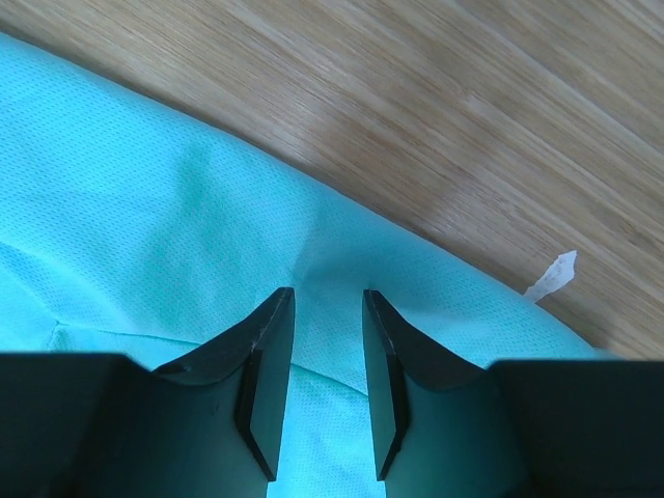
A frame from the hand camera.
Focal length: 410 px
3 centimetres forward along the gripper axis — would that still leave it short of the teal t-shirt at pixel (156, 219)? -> No
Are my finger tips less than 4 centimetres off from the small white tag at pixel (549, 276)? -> No
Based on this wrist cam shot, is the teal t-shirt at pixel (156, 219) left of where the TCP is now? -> Yes
